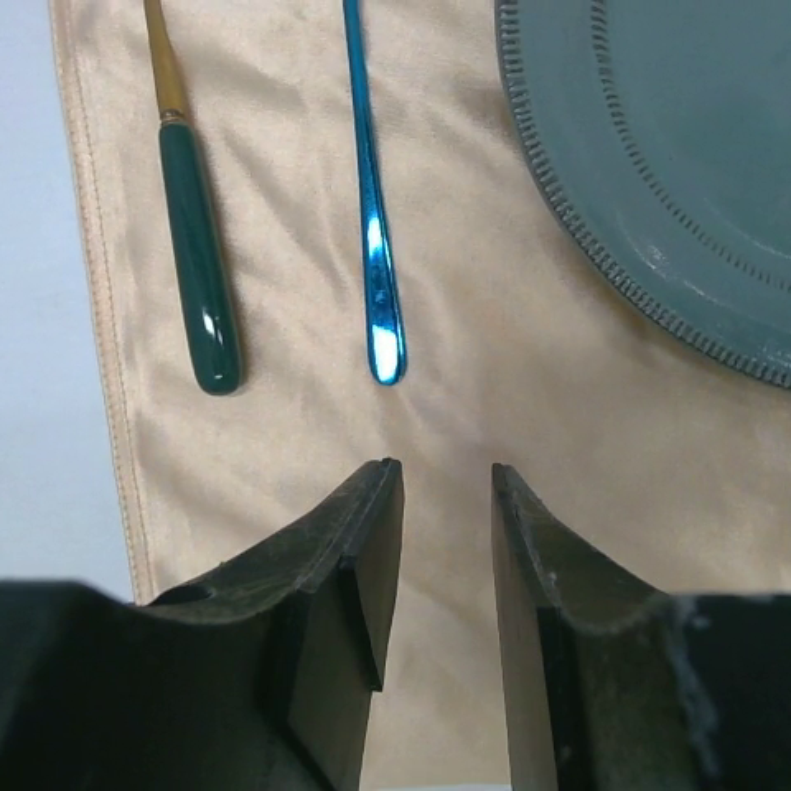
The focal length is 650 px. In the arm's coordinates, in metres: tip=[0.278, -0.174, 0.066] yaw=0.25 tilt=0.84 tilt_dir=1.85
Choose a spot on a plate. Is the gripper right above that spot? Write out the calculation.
Plate: at (763, 165)
Going straight down, the gripper lands at: (458, 445)
Offset right in the image: about 0.087 m
Offset up in the image: about 0.081 m
Image right, in the arm's axes = (cos(yaw), sin(yaw)) = (cos(0.25), sin(0.25)) = (0.969, 0.247)
Image up, in the arm's axes = (-sin(yaw), cos(yaw)) = (-0.247, 0.969)
Move = offset right * image right + offset up * image up = 0.087 * (0.969, 0.247) + 0.081 * (-0.247, 0.969) = (0.064, 0.100) m
New position = tip + move = (0.278, -0.174) + (0.064, 0.100) = (0.342, -0.074) m
Distance to move = sqrt(0.064^2 + 0.100^2) = 0.119 m
Lined up (within 0.02 m)? 0.119 >= 0.02, so no
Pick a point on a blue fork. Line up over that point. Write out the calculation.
Blue fork: at (386, 345)
Going straight down, the gripper lands at: (458, 445)
Offset right in the image: about -0.022 m
Offset up in the image: about 0.030 m
Image right, in the arm's axes = (cos(yaw), sin(yaw)) = (cos(0.25), sin(0.25)) = (0.969, 0.247)
Image up, in the arm's axes = (-sin(yaw), cos(yaw)) = (-0.247, 0.969)
Move = offset right * image right + offset up * image up = -0.022 * (0.969, 0.247) + 0.030 * (-0.247, 0.969) = (-0.029, 0.024) m
New position = tip + move = (0.278, -0.174) + (-0.029, 0.024) = (0.249, -0.150) m
Distance to move = sqrt((-0.029)^2 + 0.024^2) = 0.038 m
Lined up already (within 0.02 m)? 0.038 >= 0.02, so no
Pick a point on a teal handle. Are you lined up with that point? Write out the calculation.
Teal handle: at (211, 325)
Going straight down, the gripper lands at: (458, 445)
Offset right in the image: about -0.073 m
Offset up in the image: about 0.036 m
Image right, in the arm's axes = (cos(yaw), sin(yaw)) = (cos(0.25), sin(0.25)) = (0.969, 0.247)
Image up, in the arm's axes = (-sin(yaw), cos(yaw)) = (-0.247, 0.969)
Move = offset right * image right + offset up * image up = -0.073 * (0.969, 0.247) + 0.036 * (-0.247, 0.969) = (-0.080, 0.017) m
New position = tip + move = (0.278, -0.174) + (-0.080, 0.017) = (0.198, -0.157) m
Distance to move = sqrt((-0.080)^2 + 0.017^2) = 0.082 m
Lined up (within 0.02 m)? 0.082 >= 0.02, so no
